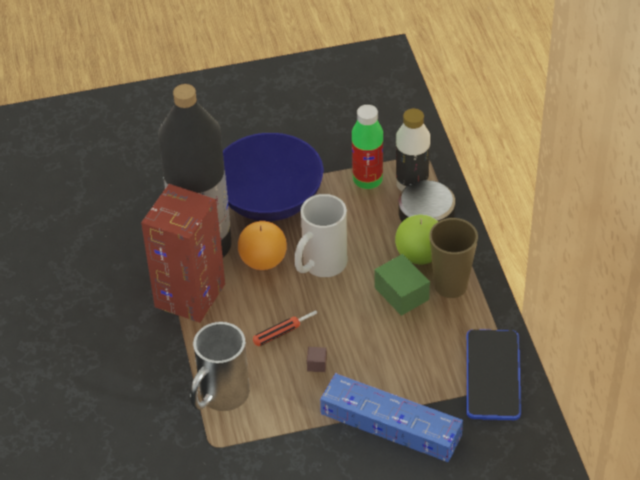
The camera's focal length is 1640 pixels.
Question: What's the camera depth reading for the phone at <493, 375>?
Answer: About 2.27 meters.

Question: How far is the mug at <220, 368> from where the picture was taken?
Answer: About 2.18 meters.

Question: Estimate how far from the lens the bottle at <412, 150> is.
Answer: About 2.45 meters.

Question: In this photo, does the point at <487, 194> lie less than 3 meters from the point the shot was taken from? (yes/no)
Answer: No.

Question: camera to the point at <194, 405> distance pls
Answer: About 2.20 meters.

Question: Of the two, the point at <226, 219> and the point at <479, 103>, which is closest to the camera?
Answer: The point at <226, 219>.

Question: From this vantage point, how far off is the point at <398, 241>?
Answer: About 2.40 meters.

